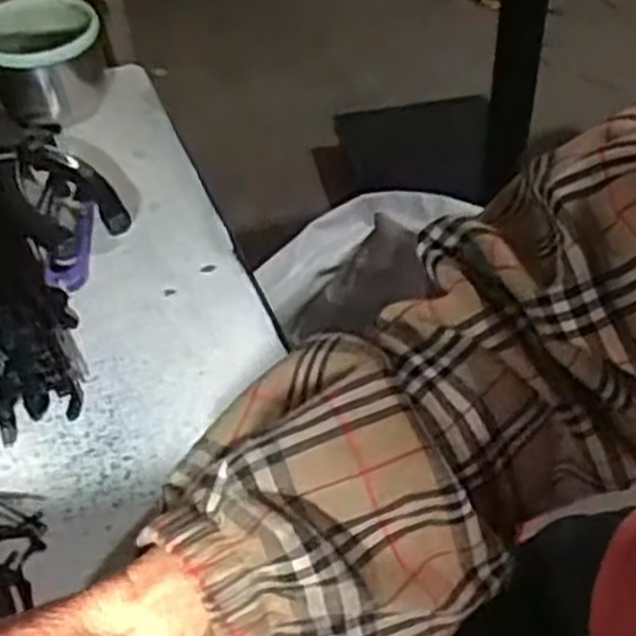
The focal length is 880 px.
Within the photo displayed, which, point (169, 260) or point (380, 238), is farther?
point (380, 238)

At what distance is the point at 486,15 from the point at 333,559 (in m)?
2.32

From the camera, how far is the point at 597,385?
1.008 ft

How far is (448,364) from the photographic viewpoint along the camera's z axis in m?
0.31

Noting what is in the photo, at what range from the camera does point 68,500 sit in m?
0.37

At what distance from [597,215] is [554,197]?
1.6cm

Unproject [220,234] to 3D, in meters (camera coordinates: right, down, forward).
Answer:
(-0.051, -0.044, 0.480)

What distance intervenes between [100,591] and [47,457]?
14.8 cm

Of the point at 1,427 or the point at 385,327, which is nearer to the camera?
the point at 385,327

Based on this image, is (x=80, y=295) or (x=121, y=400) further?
(x=80, y=295)

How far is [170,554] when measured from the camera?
0.25m

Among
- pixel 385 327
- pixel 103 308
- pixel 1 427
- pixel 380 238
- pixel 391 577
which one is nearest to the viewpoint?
pixel 391 577

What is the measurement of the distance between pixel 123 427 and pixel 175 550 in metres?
0.15

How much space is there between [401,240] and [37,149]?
46.9 cm

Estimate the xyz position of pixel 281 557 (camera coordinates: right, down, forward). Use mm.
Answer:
(-11, 69, 252)

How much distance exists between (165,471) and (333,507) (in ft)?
0.41

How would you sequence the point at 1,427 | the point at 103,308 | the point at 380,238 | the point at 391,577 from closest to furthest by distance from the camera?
the point at 391,577, the point at 1,427, the point at 103,308, the point at 380,238

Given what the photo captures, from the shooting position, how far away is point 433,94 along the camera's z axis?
2.46 metres

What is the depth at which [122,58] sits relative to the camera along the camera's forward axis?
61.7 centimetres

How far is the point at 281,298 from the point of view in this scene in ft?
2.78

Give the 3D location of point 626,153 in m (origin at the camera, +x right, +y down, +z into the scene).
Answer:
(0.104, -0.056, 0.293)

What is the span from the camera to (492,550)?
0.978 feet

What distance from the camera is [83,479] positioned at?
14.83 inches
